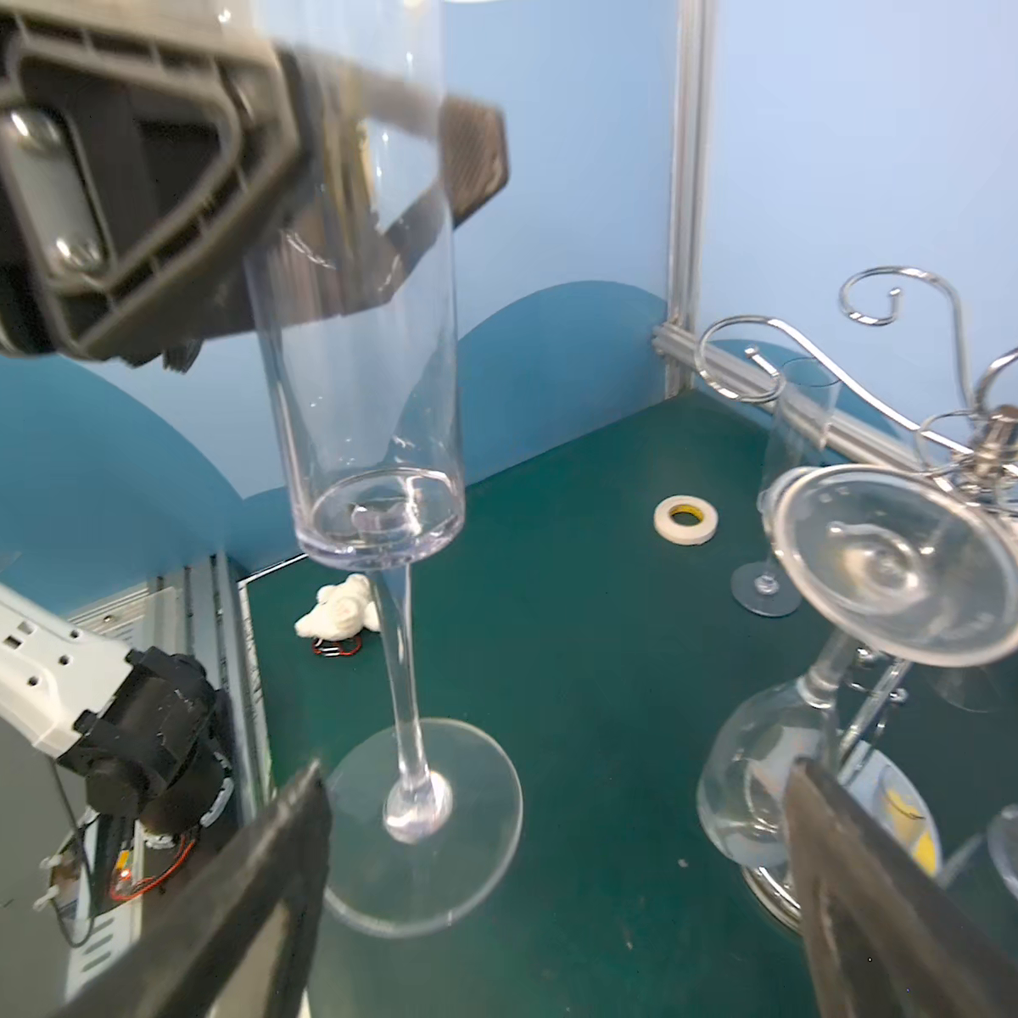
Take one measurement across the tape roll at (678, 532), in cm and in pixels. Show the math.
Physical size ≈ 7.5 cm
Edges: (654, 520), (717, 520)
Size in the image = 717 - 654 = 63 px
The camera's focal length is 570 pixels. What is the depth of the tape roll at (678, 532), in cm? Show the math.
Depth = focal length * physical size / size in the image = 570 * 7.5 / 63 = 67.9 cm
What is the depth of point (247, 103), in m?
0.092
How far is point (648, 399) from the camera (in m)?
0.971
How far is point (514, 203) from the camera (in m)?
0.722
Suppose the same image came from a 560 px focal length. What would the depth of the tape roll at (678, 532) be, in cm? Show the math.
Depth = focal length * physical size / size in the image = 560 * 7.5 / 63 = 66.7 cm
